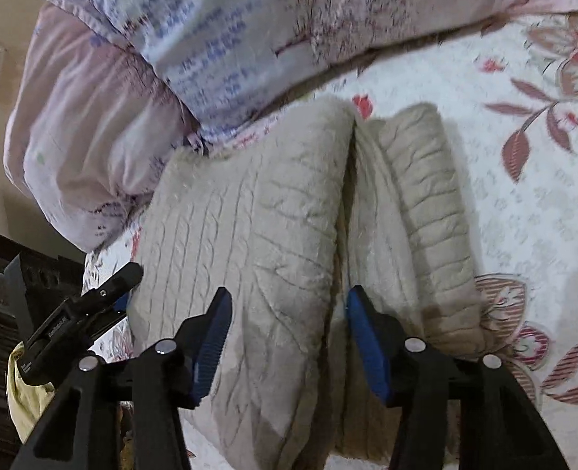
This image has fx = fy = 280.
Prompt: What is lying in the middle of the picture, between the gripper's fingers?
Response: A crumpled greyish-beige cloth

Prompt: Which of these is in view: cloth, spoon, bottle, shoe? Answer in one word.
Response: Cloth

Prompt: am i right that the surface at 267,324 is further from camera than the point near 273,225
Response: No

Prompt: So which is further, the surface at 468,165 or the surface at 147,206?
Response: The surface at 147,206

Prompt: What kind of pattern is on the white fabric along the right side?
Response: It has a printed pattern of leaves and flowers in reddish and mauve tones.

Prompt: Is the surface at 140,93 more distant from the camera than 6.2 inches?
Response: Yes

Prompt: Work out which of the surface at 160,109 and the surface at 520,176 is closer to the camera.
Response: The surface at 520,176

